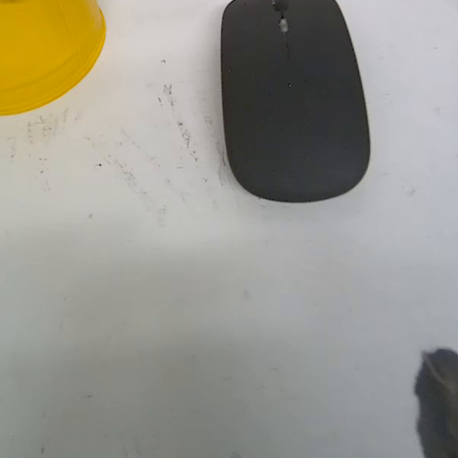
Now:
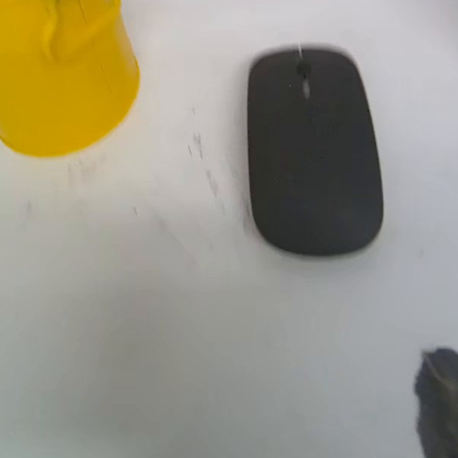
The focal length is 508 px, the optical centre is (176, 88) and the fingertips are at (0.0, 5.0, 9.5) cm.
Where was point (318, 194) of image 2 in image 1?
[299, 135]
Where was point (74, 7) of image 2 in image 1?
out of view
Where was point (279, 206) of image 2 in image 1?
[257, 150]
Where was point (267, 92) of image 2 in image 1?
[241, 34]
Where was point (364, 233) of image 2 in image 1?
[351, 175]
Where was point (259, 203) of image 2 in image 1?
[235, 150]
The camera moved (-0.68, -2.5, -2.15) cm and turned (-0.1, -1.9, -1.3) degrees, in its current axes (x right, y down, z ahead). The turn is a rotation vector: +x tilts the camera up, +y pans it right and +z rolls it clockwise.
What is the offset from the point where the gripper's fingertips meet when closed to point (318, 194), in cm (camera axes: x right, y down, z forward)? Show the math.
Same point in image 1: (299, 135)
Lens distortion: small
Corrected for the turn = (299, 135) rotated by (0.1, 1.9, 1.3) degrees = (316, 138)
Parallax in y = 138 - 194 = -56 px
Pixels from centre = 138 - 88 = 50 px
Depth = (focal length * move down - pixels from centre * move ahead) / parallax = (508 * (-2.5) - 50 * (-2.15)) / (-56) = (-1270 - (-107.5)) / (-56) = -1162.5 / (-56) = 20.8 cm
Right of the camera: about 5.8 cm
Down from the camera: about 4.0 cm
From the fingertips = (right, down, depth) - fingertips = (5.8, 4.0, 20.8) - (0.0, 5.0, 9.5) = (5.8, -1.0, 11.3) cm
If I closed now, would that point be between the fingertips? no
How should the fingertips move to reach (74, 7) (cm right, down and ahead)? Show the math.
Same point in image 1: out of view, so can't triangulate
Estimated depth: about 22.2 cm
Right of the camera: about -4.4 cm
Down from the camera: about -3.3 cm
From the fingertips = (right, down, depth) - fingertips = (-4.4, -3.3, 22.2) - (0.0, 5.0, 9.5) = (-4.4, -8.3, 12.7) cm
If I closed now, would that point be between the fingertips? no
